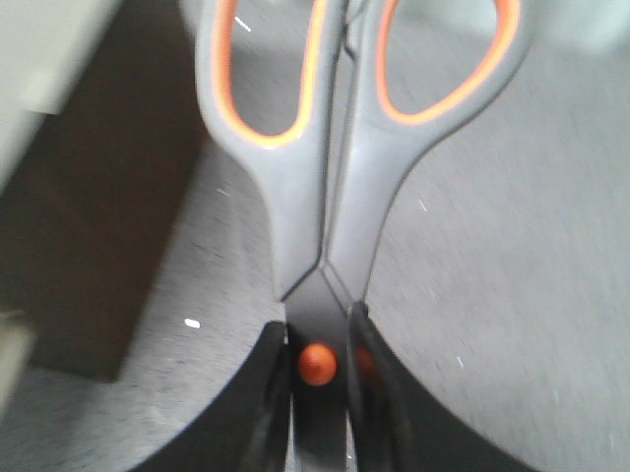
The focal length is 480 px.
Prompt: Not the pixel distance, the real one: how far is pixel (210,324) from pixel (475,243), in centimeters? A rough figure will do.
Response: About 25 centimeters, straight-line.

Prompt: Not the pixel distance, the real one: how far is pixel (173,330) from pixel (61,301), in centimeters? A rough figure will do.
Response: About 14 centimeters, straight-line.

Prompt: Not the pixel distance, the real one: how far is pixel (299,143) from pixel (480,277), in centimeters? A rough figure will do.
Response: About 37 centimeters, straight-line.

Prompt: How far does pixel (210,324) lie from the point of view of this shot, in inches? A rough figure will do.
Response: Estimated at 16 inches.

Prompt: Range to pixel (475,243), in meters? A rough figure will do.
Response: 0.46 meters or so.

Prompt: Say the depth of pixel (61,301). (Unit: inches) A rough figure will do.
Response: Looks like 10 inches.

